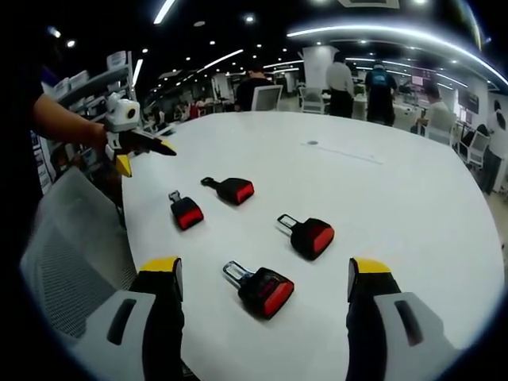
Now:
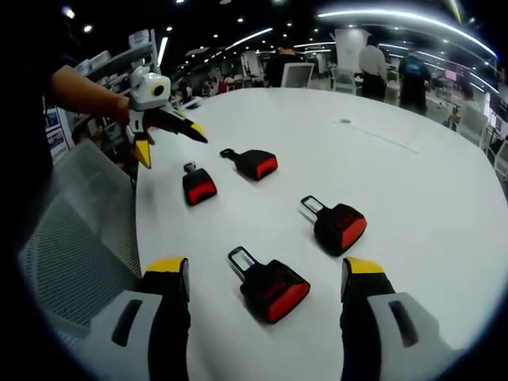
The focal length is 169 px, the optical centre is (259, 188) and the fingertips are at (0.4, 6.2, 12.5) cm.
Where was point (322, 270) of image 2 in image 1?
[301, 271]
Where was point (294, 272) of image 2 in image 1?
[279, 274]
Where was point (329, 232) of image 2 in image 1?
[303, 241]
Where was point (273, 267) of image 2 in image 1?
[262, 273]
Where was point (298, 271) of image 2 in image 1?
[282, 274]
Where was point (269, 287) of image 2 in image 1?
[261, 288]
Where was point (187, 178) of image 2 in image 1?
[175, 207]
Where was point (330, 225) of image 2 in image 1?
[303, 235]
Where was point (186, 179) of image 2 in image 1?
[174, 207]
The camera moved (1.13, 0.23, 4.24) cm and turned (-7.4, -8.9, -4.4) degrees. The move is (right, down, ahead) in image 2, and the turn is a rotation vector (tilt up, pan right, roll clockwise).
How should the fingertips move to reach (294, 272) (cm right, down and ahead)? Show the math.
In image 1: (279, 274)
Lens distortion: too large to triangulate
Depth by eye ≈ 13.1 cm
Right of the camera ≈ 3.1 cm
Down from the camera ≈ 7.3 cm
From the fingertips = (right, down, depth) − fingertips = (3.1, 7.3, 13.1) − (0.4, 6.2, 12.5) = (2.7, 1.1, 0.6) cm
If I closed now, would that point be between the fingertips? maybe
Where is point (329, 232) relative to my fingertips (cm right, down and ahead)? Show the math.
In image 1: (303, 241)
Lens distortion: small
With the camera's turn undone = (303, 241) rotated by (7.4, 8.9, 4.4) degrees = (327, 224)
Parallax in y = 224 − 232 = -8 px, too small to triangulate
Depth by eye ≈ 16.2 cm
Right of the camera ≈ 7.3 cm
Down from the camera ≈ 4.6 cm
From the fingertips = (right, down, depth) − fingertips = (7.3, 4.6, 16.2) − (0.4, 6.2, 12.5) = (6.9, -1.6, 3.7) cm
If I closed now, would that point be between the fingertips? no
